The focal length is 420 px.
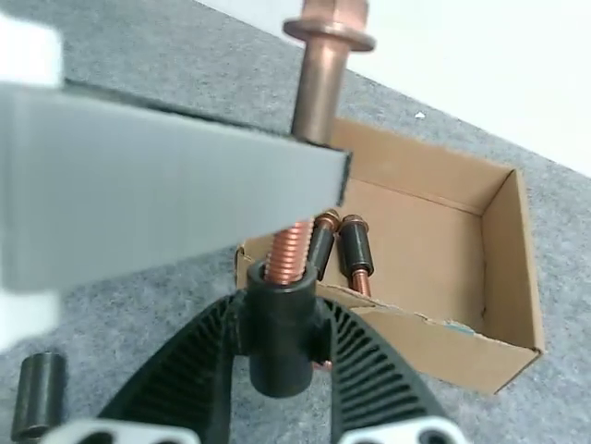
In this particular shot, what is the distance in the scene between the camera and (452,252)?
300mm

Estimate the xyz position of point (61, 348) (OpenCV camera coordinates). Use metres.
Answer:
(-0.123, 0.063, 0.210)

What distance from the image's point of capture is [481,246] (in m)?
0.310

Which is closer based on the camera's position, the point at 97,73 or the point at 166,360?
the point at 166,360

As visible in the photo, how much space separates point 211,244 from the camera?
0.064 metres

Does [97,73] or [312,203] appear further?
[97,73]

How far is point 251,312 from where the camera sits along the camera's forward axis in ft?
0.356

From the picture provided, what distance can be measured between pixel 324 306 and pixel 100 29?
493 mm

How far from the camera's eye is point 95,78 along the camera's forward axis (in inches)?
15.63

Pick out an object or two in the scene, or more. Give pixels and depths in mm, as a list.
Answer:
- box (499,240): 286 mm
- loose black sleeve (37,393): 181 mm
- bolt (319,88): 88 mm

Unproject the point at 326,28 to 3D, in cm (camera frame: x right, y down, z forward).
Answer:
(0.4, -3.8, 8.3)

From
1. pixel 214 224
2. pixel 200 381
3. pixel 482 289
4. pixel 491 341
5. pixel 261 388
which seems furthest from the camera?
pixel 482 289

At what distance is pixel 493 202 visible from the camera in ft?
1.049

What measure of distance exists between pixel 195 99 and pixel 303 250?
0.335 metres

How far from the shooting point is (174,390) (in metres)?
0.085

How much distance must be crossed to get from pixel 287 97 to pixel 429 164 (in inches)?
7.14

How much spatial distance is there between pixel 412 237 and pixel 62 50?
395 mm

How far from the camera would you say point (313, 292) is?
109 mm
